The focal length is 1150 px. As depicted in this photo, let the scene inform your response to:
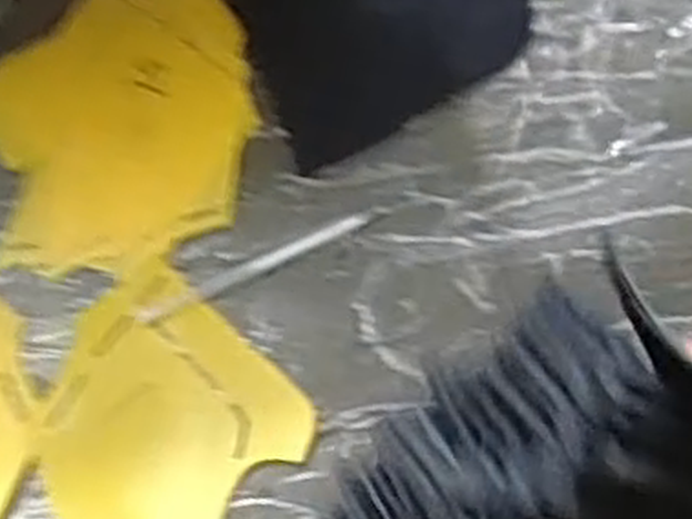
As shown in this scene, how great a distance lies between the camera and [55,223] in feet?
1.619

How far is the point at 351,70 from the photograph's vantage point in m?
0.513

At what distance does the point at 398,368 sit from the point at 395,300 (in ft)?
0.095

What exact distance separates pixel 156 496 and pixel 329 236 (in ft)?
0.414

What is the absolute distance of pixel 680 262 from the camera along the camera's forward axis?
18.24 inches

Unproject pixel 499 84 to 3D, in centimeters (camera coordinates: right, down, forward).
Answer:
(6.8, -7.7, 50.7)

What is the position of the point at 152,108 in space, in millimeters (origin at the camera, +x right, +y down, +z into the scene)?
(-85, -66, 509)

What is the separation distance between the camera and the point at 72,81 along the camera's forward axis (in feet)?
1.698

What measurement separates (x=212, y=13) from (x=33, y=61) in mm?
83

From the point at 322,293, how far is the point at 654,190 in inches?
5.75

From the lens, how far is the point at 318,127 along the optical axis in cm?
50.5

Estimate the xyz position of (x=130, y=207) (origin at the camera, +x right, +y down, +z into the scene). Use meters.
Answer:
(-0.091, -0.022, 0.491)

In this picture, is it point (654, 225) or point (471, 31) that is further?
point (471, 31)

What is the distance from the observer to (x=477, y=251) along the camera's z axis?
47.6 cm

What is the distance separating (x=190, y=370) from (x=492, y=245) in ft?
0.437

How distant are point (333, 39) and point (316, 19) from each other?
0.043 feet

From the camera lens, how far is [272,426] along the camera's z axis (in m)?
0.452

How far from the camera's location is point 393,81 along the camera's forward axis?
512 mm

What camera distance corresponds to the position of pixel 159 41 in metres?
0.523

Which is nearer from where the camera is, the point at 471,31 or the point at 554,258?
the point at 554,258
